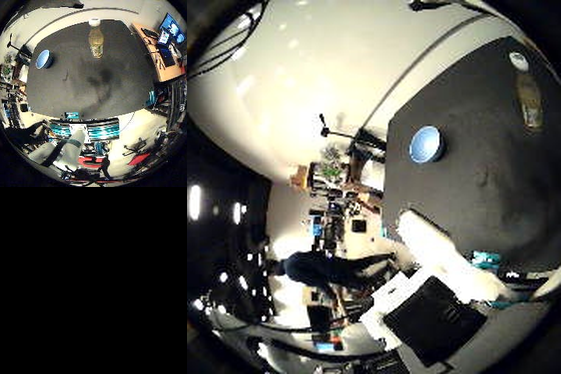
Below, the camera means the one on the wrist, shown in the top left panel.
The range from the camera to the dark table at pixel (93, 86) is 0.329 m.
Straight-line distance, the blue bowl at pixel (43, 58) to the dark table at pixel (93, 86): 0.484 m.
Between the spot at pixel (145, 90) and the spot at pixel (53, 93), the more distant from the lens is the spot at pixel (53, 93).
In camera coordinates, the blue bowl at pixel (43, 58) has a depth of 0.348 m.
